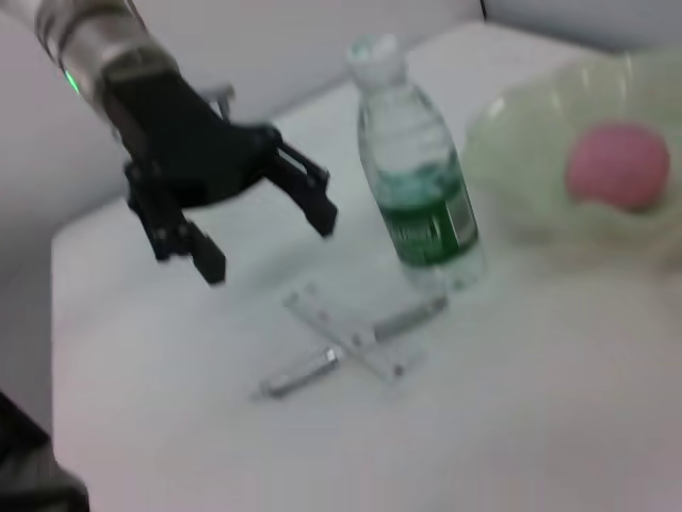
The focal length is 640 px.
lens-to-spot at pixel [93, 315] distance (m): 0.586
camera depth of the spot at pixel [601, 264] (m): 0.415
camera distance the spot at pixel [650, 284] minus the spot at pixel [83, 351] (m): -0.158
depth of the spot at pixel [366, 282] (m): 0.485
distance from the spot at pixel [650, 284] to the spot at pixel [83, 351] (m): 0.436
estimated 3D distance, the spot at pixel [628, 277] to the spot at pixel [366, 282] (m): 0.180
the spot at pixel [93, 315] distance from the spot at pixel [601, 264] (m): 0.430
